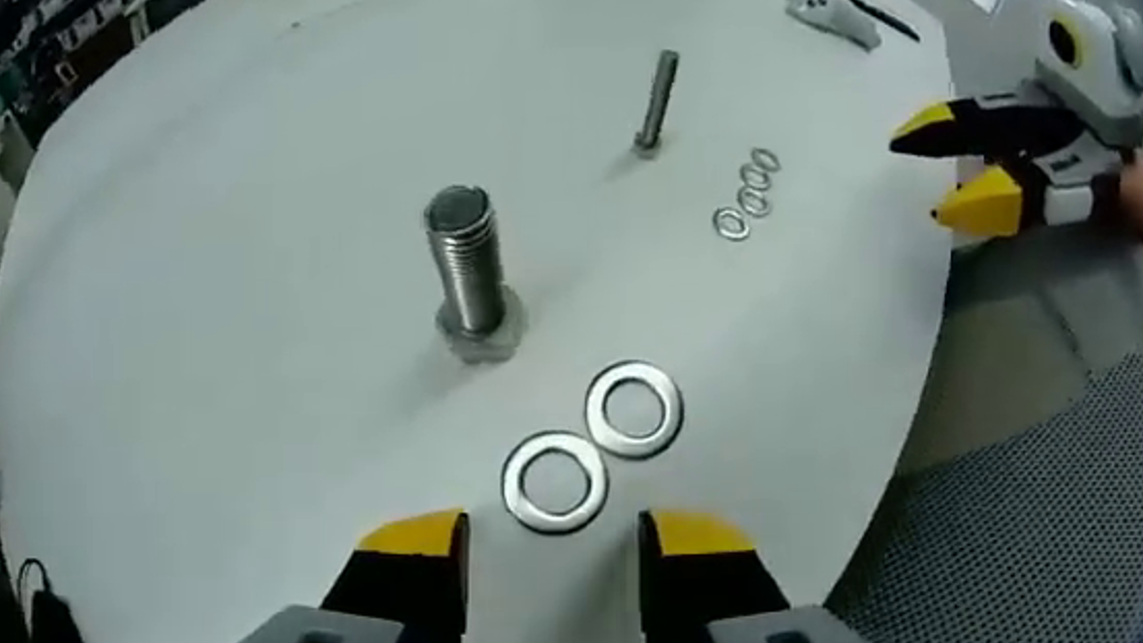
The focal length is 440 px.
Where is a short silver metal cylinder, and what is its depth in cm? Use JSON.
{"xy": [459, 216], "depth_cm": 10.8}
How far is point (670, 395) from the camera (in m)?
0.156
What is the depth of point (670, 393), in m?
0.157
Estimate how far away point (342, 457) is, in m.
0.142
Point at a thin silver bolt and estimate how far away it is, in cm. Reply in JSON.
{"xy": [647, 139], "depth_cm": 20.8}
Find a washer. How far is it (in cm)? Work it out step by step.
Location: (633, 447)
Edge pixels: (585, 410), (683, 410)
Span in the image = 683 − 585 = 98 px
Real span ≈ 3.6 cm
Distance = focal length × real span ÷ span in the image = 440 × 3.6 ÷ 98 = 16.2 cm
